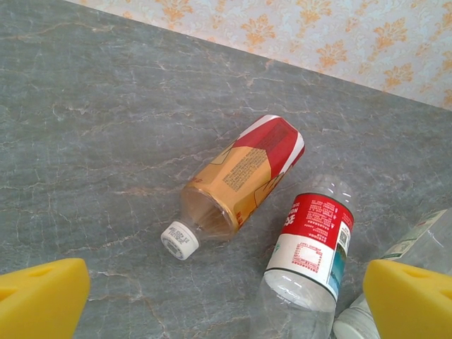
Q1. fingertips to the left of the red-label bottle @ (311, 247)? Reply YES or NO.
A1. YES

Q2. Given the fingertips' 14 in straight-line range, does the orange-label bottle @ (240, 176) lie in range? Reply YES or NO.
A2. YES

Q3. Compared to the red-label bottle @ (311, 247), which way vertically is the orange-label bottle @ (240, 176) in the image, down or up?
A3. Up

